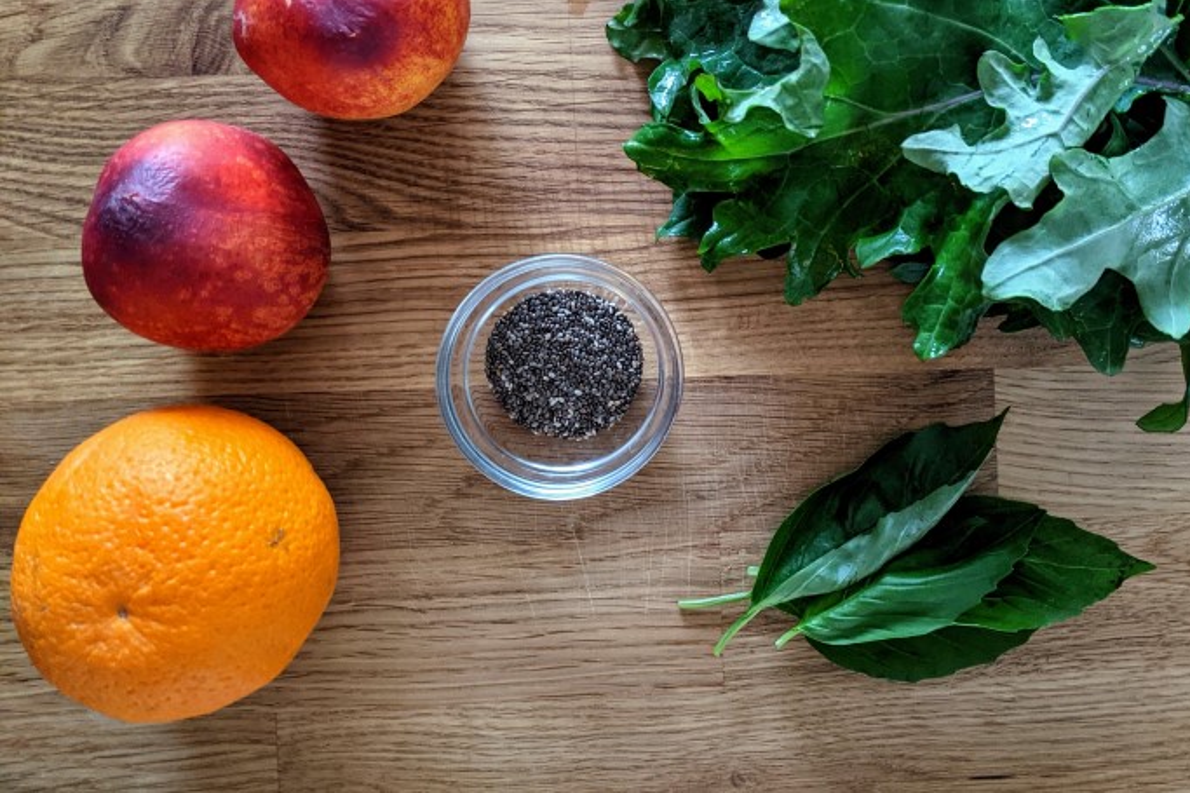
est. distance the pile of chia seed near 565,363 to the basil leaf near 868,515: 9.3 cm
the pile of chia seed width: 4.4 cm
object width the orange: 8.3 cm
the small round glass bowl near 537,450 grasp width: 6.7 cm
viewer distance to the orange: 41.1 cm
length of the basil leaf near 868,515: 9.9 cm
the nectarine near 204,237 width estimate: 6.1 cm
